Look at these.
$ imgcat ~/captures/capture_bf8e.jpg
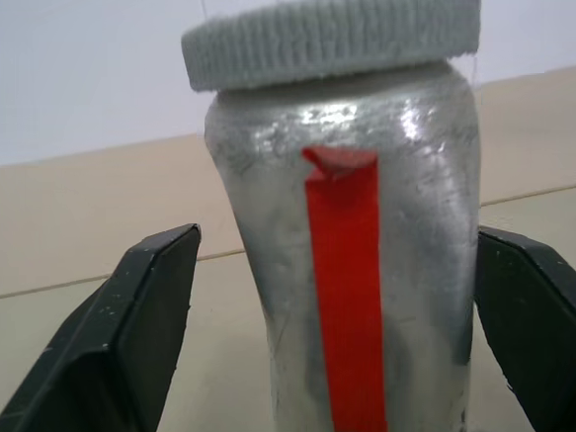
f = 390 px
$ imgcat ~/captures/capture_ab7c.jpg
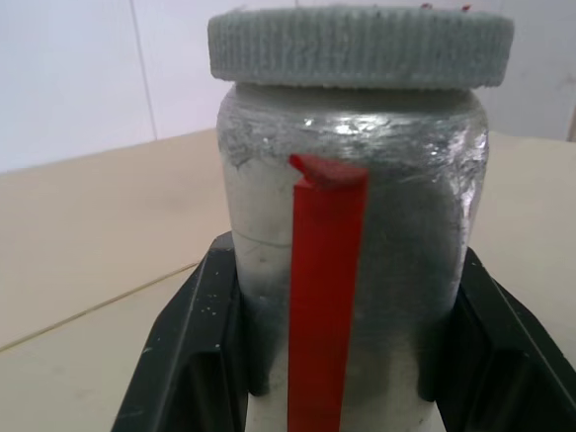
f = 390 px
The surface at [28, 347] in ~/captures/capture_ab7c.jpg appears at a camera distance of 8.1 inches.
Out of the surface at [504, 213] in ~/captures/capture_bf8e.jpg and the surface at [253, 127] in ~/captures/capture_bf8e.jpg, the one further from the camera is the surface at [504, 213] in ~/captures/capture_bf8e.jpg.
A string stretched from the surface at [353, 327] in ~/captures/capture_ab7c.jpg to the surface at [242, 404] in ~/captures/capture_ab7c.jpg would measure 1.0 inches.
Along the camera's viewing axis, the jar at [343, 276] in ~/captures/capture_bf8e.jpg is 2.4 inches out.
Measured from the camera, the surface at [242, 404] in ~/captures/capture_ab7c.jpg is 2.6 inches away.
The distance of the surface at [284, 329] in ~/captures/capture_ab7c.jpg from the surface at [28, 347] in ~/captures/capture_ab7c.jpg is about 8.1 inches.
